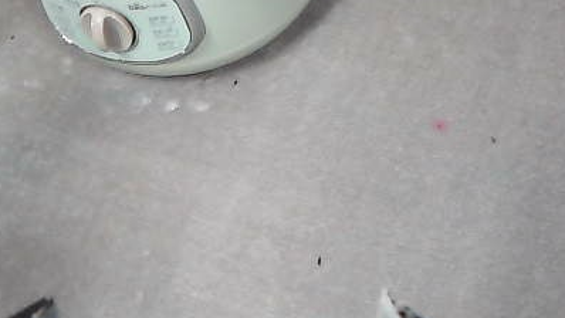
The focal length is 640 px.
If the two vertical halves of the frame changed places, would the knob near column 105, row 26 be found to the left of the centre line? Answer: no
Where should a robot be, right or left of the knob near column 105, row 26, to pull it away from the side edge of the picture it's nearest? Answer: right
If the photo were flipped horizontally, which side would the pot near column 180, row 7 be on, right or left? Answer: right
